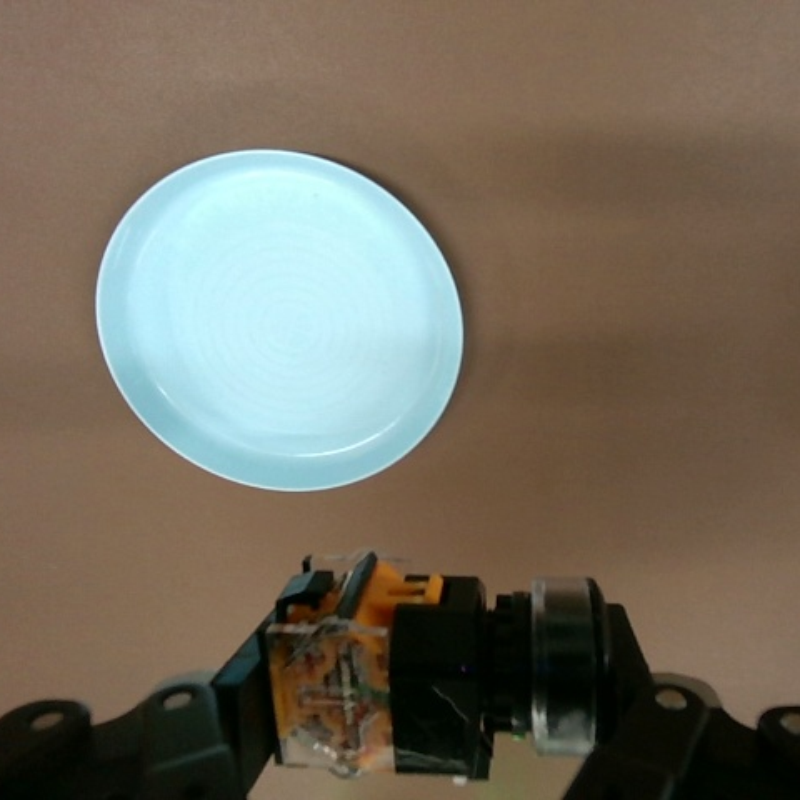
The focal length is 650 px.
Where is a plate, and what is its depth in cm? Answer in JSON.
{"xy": [277, 317], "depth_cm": 34.7}
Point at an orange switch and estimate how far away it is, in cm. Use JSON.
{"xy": [442, 677], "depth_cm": 11.7}
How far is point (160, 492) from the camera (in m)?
0.390
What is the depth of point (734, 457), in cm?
41.9
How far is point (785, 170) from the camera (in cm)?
34.5
